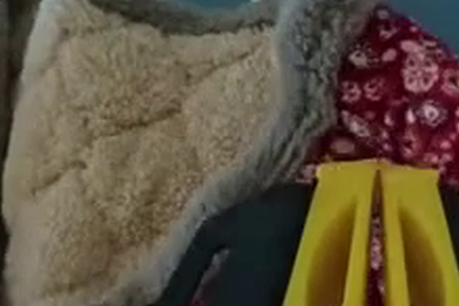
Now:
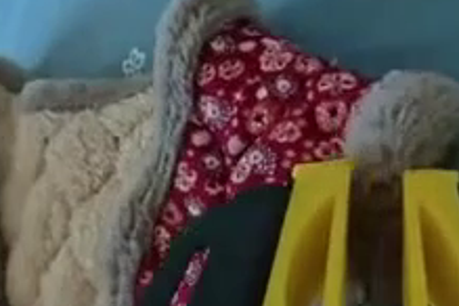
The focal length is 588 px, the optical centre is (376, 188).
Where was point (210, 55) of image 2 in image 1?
moved
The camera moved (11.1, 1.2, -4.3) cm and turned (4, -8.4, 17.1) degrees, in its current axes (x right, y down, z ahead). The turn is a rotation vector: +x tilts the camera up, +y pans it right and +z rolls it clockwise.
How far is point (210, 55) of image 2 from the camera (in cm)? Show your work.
Match in image 1: it moved, so can't triangulate
Estimated depth ≈ 24.3 cm
